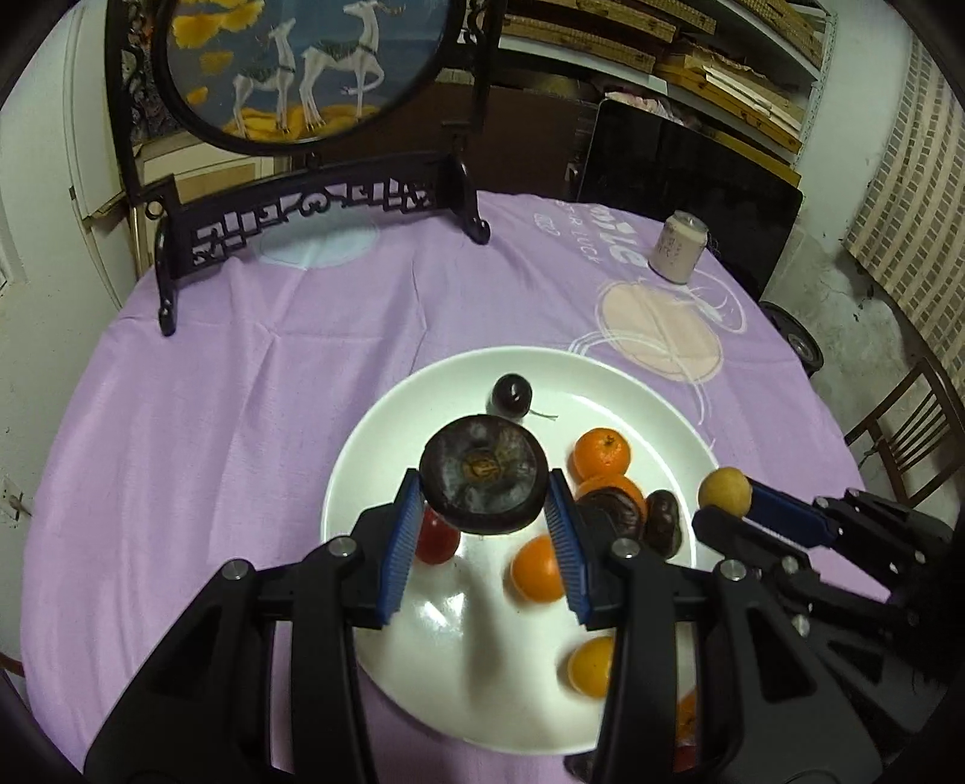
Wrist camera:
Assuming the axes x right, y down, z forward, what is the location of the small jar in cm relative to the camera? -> 25.6, -18.2, 41.6
